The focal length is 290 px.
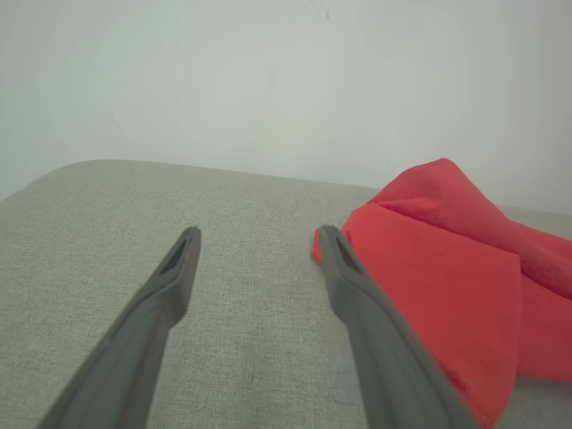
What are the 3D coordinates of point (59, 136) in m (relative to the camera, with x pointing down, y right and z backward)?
(-0.169, -0.480, -0.561)

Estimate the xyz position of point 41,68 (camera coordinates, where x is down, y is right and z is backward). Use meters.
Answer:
(-0.286, -0.472, -0.505)

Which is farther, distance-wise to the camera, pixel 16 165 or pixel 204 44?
pixel 16 165

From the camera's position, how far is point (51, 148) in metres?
0.570

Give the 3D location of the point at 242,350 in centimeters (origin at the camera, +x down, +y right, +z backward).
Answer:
(9.3, -3.0, -19.0)

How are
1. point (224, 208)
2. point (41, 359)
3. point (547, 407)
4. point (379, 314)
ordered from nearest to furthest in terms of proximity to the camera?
point (379, 314) < point (41, 359) < point (547, 407) < point (224, 208)

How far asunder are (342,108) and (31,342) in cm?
58.4

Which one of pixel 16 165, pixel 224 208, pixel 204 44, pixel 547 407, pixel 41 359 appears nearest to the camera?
pixel 41 359

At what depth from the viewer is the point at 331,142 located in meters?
0.615

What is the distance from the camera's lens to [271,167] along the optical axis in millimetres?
628

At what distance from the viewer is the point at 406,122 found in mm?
608

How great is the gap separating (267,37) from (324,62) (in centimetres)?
11.2

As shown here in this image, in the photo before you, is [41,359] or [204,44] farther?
[204,44]

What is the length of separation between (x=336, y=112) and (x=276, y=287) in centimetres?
45.0

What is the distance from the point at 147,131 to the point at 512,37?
2.345 ft

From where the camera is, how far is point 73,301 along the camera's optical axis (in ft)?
0.640

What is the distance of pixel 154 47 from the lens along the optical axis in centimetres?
51.1

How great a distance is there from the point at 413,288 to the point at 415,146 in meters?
0.500

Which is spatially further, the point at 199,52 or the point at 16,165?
the point at 16,165

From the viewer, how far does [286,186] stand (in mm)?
421

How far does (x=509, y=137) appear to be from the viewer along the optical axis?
0.638 meters

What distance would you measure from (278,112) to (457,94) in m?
0.349

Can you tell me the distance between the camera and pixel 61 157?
1.900 feet
